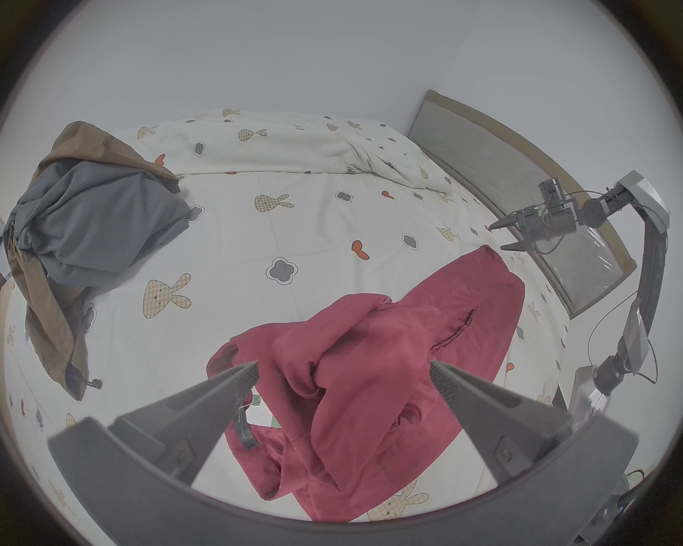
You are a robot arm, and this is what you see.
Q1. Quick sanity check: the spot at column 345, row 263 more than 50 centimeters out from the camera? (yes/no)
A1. No.

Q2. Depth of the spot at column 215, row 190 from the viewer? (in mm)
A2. Around 346 millimeters.

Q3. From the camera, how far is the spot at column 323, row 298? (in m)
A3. Around 0.264 meters.

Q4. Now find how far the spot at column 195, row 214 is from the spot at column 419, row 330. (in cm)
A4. Around 41.9 centimeters.

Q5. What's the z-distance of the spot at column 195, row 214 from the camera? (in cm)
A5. Around 29.3 centimeters.

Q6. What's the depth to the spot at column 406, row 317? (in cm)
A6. Around 17.8 centimeters.

